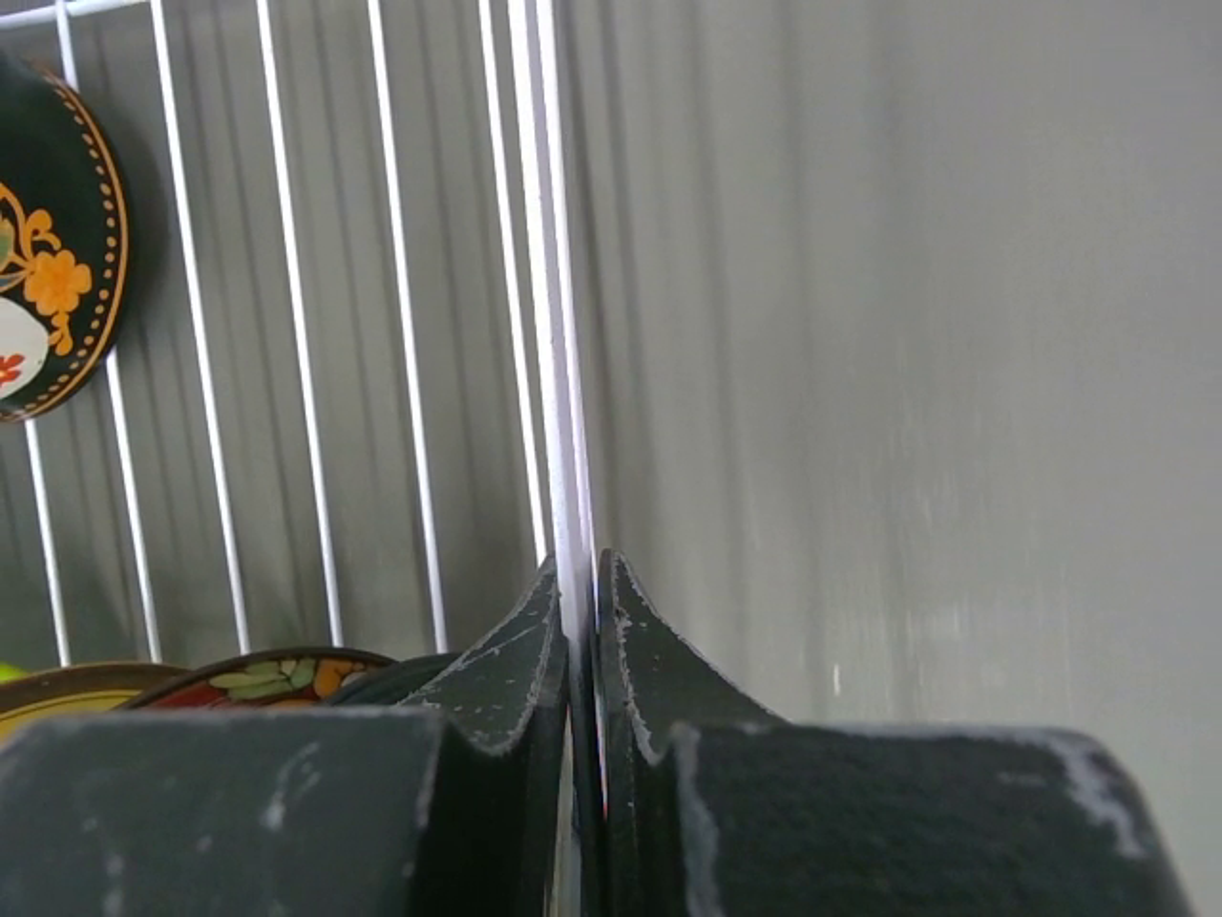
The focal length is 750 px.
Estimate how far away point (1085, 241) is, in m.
0.188
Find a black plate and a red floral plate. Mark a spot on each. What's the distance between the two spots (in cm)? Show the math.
Black plate: pixel (65, 230), depth ~ 19.0 cm
Red floral plate: pixel (298, 677), depth ~ 17.0 cm
Gap across the image ~ 12.9 cm
Depth gap = 19.0 - 17.0 = 2.0 cm
Straight-line distance = sqrt(gap across the image**2 + depth gap**2) = sqrt(12.9**2 + 2.0**2) = 13.1 cm
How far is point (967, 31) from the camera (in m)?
0.186
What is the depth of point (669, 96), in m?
0.197
